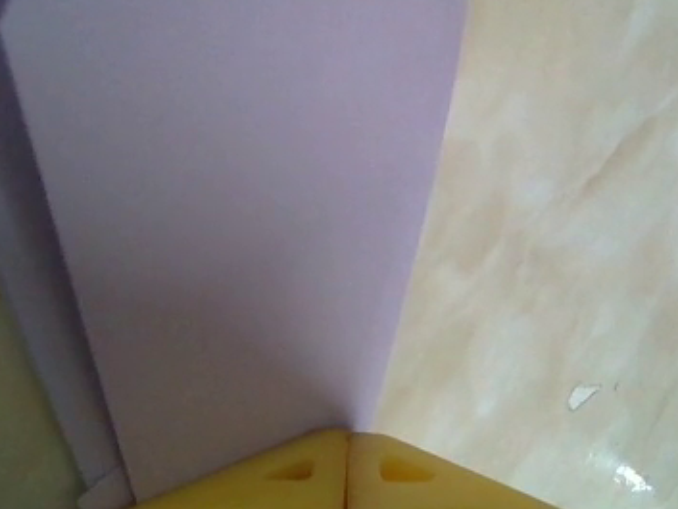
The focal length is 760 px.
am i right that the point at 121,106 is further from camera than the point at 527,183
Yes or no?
No.

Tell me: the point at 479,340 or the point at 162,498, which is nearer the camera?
The point at 162,498.

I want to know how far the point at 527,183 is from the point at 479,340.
~2.4 centimetres.

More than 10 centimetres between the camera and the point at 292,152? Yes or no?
No.

